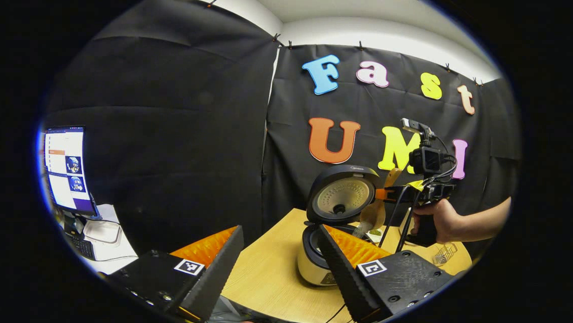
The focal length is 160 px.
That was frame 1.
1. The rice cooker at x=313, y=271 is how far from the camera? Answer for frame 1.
approx. 0.320 meters
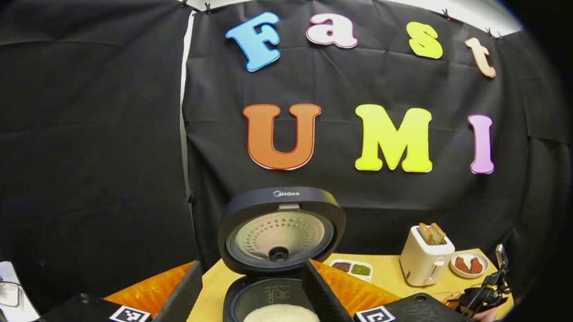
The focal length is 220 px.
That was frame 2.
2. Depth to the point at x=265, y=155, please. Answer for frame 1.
approx. 1.071 meters
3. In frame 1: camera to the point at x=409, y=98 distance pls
approx. 0.742 meters
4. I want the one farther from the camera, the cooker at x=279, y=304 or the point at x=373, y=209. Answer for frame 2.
the point at x=373, y=209
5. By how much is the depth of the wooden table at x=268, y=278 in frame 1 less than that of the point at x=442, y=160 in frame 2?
0.371 meters
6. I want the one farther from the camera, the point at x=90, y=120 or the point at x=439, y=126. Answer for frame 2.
the point at x=439, y=126
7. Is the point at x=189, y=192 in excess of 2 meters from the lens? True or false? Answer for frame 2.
false
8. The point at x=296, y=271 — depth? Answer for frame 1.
approx. 0.402 meters
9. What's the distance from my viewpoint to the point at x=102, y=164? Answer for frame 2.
approx. 0.549 meters
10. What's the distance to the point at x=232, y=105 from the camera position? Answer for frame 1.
approx. 0.798 meters
